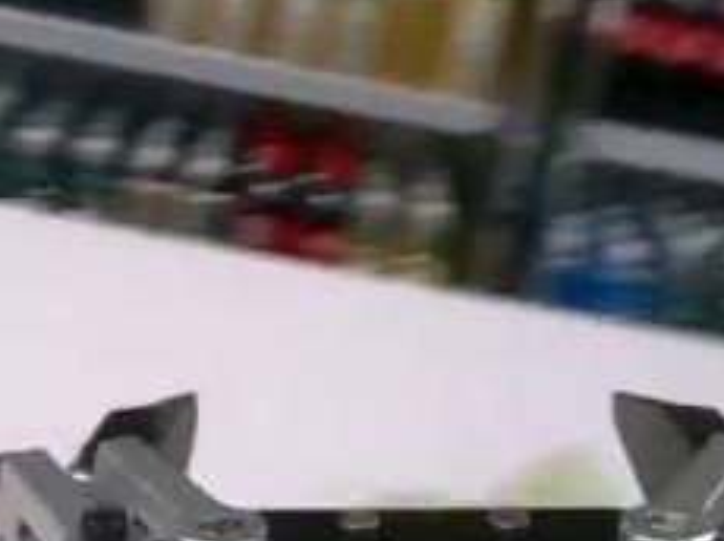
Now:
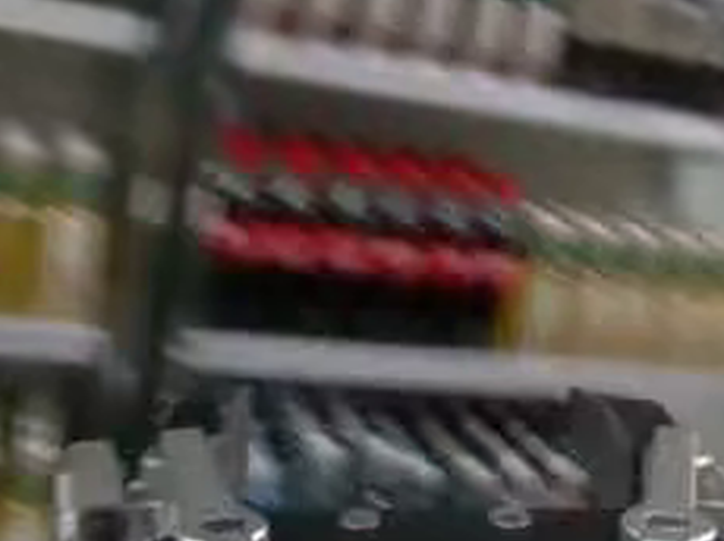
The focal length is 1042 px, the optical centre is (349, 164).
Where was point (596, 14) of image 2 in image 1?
out of view
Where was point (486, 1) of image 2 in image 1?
out of view
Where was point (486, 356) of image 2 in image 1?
out of view
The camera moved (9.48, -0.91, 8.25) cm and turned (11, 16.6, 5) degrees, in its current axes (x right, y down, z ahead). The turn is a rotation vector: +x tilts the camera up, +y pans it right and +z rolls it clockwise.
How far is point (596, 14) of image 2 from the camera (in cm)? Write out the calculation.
In image 1: out of view, so can't triangulate
Depth by eye ≈ 139.8 cm
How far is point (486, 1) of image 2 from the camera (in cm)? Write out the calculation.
In image 1: out of view, so can't triangulate
Depth by eye ≈ 134.0 cm
